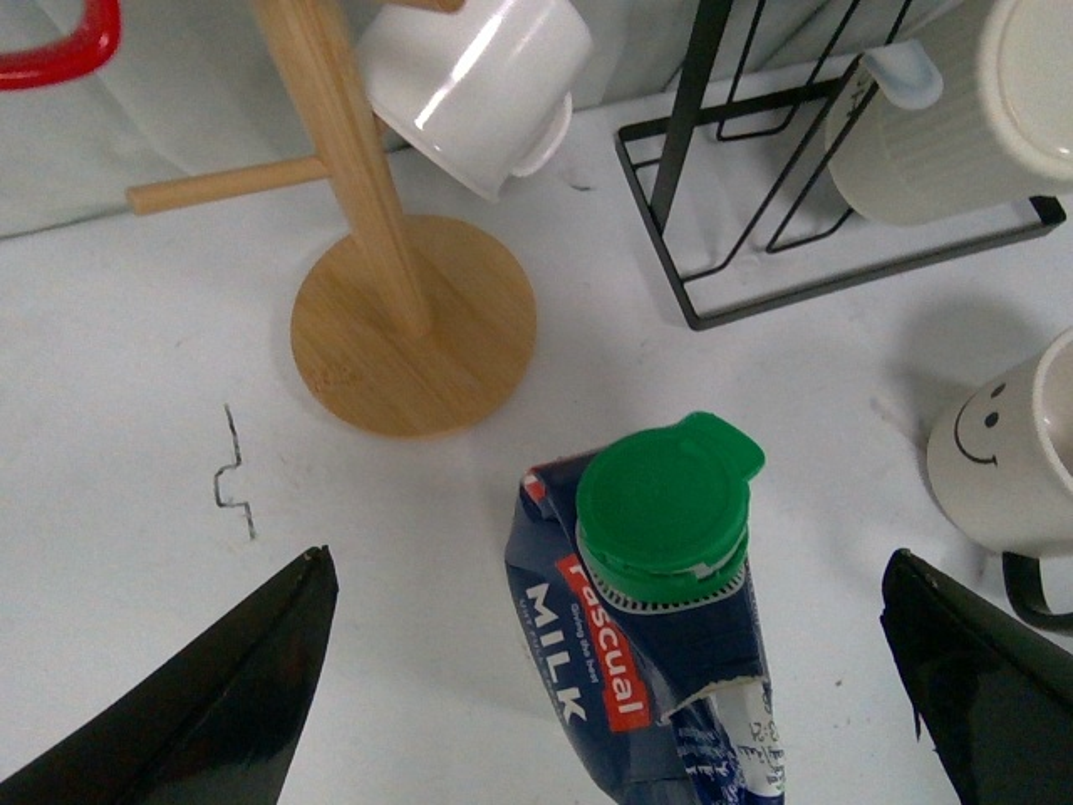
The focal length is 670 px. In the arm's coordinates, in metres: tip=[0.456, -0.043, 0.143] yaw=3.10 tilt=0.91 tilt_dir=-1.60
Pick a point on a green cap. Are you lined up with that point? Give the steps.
Green cap: at (663, 505)
Going straight down, the gripper lands at: (585, 574)
Gap right in the picture ≈ 0.014 m
Gap up in the picture ≈ 0.012 m
Picture right, in the arm's axes = (cos(yaw), sin(yaw)) = (cos(3.10), sin(3.10)) = (-0.999, 0.042)
Picture up, in the arm's axes = (-sin(yaw), cos(yaw)) = (-0.042, -0.999)
Move = gap right × picture right + gap up × picture up = 0.014 × (-0.999, 0.042) + 0.012 × (-0.042, -0.999) = (-0.014, -0.011) m
Target = tip + move = (0.456, -0.043) + (-0.014, -0.011) = (0.442, -0.054) m
Length of the move = √((-0.014)² + (-0.011)²) = 0.018 m
Lined up (within 0.02 m)? 0.018 < 0.02, so yes
